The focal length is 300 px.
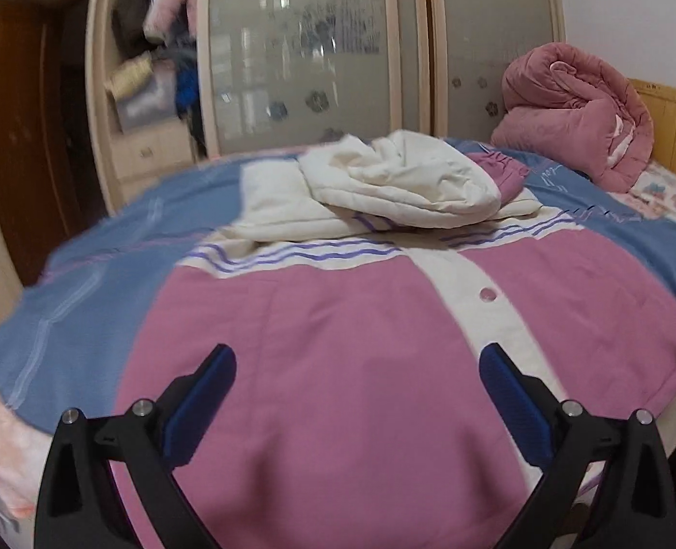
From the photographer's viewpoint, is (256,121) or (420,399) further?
(256,121)

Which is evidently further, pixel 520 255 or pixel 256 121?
pixel 256 121

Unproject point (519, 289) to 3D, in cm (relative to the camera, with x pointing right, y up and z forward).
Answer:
(16.5, -1.5, 23.6)

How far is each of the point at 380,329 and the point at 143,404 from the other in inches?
6.39

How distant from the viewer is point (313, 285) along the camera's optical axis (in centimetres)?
24.6

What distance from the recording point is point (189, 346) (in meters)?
0.189

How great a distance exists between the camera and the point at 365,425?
0.153 m

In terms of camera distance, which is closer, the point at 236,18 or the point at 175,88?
the point at 236,18

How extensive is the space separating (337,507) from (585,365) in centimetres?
20.7

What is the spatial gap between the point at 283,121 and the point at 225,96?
0.268 meters

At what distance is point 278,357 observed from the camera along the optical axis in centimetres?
18.7

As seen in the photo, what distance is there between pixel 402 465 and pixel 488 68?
5.030 feet

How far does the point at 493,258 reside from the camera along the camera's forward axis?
0.912 feet

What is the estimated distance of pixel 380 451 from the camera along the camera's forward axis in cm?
14.2

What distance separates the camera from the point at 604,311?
19.8 centimetres

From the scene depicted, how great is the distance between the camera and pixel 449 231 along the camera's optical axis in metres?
0.349

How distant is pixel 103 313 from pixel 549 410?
1.165 feet

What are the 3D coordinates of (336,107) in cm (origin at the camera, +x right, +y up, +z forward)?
(-1.5, 67.8, 107.4)

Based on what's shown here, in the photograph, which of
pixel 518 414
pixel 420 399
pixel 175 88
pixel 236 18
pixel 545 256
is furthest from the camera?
pixel 175 88

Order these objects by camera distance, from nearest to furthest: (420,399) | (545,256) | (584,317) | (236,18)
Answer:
(420,399) → (584,317) → (545,256) → (236,18)

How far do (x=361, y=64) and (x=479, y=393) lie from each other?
4.053ft

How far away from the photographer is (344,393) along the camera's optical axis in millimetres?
168

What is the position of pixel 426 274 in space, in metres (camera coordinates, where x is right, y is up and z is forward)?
(0.079, -0.001, 0.259)
